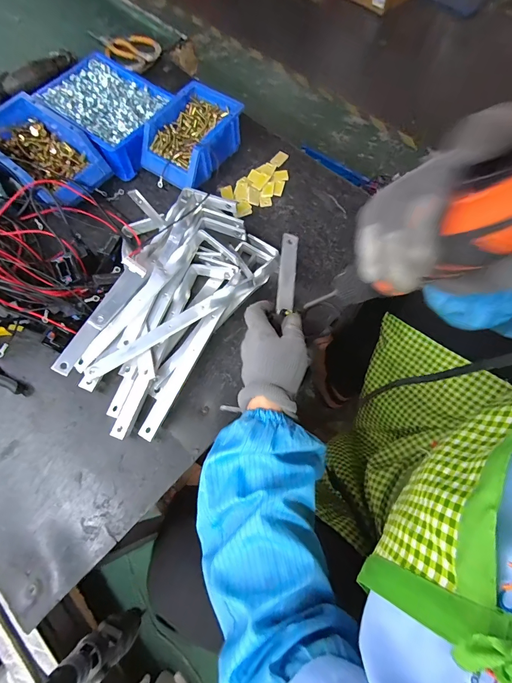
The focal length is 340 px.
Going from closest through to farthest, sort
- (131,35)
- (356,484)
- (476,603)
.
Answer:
(476,603)
(356,484)
(131,35)

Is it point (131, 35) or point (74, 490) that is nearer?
point (74, 490)

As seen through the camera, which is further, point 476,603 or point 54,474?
point 54,474

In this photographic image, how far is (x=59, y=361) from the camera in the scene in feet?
1.38

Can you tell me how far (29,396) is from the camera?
433 millimetres

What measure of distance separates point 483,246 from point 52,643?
1.737 ft

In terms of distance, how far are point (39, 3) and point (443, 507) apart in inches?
45.17

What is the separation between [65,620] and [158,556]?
726mm

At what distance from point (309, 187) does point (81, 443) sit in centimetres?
49.7

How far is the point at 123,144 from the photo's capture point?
1.655 ft

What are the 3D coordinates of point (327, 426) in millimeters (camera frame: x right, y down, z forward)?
(250, 296, 1171)

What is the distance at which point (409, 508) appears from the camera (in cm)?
25.6

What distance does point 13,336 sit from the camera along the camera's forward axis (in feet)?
1.50

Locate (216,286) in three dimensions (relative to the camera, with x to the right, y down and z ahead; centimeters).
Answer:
(-5.8, -8.0, 48.8)

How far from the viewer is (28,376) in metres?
0.44

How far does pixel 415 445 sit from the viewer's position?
49.1 centimetres

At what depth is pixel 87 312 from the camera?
0.43 metres

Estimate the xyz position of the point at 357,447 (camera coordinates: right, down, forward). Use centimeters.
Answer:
(19.3, 20.2, 63.8)

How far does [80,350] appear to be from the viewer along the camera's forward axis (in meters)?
0.44

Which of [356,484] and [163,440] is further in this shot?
[356,484]

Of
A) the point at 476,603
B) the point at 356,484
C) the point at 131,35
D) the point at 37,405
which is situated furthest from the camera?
the point at 131,35

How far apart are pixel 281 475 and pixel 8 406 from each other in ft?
1.18

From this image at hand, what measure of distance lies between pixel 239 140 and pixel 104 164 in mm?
217
